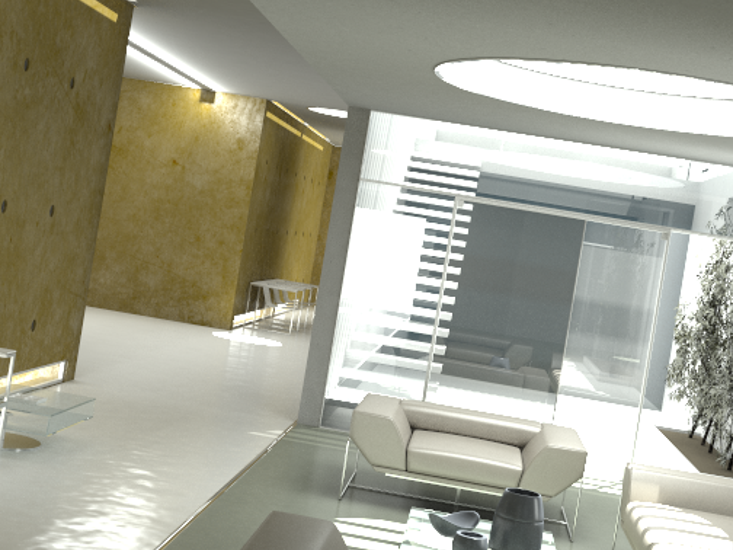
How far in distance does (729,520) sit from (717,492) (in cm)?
30

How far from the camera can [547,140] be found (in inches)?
420

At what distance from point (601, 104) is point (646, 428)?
667 centimetres

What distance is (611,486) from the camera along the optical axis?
10261mm

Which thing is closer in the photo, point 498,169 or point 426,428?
point 426,428

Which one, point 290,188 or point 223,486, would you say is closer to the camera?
point 223,486

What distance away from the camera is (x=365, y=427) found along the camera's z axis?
26.4ft

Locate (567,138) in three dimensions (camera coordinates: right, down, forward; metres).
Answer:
(1.65, -1.12, 10.55)

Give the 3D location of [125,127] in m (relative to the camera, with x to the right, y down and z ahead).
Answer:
(-3.41, -2.09, 18.25)

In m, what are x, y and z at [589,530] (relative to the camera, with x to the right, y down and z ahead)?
(1.45, 1.66, 8.42)

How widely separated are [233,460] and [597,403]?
3337mm

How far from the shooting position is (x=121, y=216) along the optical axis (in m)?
18.3

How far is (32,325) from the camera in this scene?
10069mm

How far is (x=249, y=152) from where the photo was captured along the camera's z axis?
59.4 feet

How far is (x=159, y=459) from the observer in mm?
8473

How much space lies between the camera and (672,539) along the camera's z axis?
6458mm

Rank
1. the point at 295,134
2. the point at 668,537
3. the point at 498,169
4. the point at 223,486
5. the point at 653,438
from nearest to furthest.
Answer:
the point at 668,537, the point at 223,486, the point at 498,169, the point at 653,438, the point at 295,134

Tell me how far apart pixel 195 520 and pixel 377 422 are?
4.93 feet

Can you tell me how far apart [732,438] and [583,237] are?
8.59ft

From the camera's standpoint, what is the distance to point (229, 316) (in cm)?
1817

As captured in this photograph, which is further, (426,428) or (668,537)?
(426,428)

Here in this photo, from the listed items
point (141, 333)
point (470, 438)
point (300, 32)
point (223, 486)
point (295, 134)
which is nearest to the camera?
point (300, 32)

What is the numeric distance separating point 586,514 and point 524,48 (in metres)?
3.88
